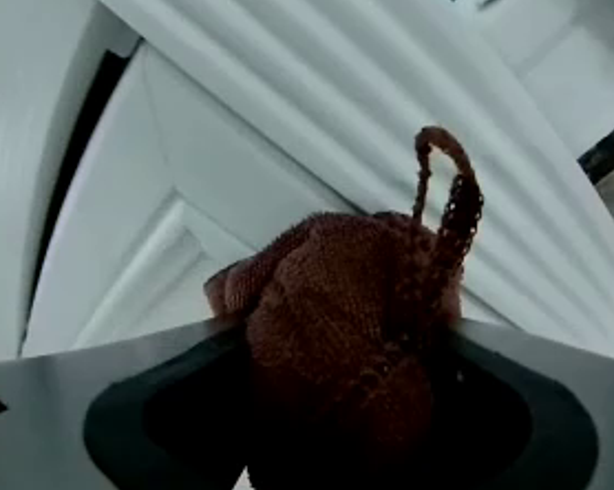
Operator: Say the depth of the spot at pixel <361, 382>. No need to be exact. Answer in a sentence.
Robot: The spot at pixel <361, 382> lies at roughly 9cm from the camera.
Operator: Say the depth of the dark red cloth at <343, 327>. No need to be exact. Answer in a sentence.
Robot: The dark red cloth at <343, 327> lies at roughly 9cm from the camera.
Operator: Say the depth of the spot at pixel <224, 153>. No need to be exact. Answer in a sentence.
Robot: The spot at pixel <224, 153> lies at roughly 8cm from the camera.
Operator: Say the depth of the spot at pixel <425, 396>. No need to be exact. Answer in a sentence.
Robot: The spot at pixel <425, 396> lies at roughly 9cm from the camera.
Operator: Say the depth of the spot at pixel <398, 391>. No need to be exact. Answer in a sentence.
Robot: The spot at pixel <398, 391> lies at roughly 9cm from the camera.
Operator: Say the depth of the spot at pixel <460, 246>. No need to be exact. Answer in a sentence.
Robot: The spot at pixel <460, 246> lies at roughly 9cm from the camera.
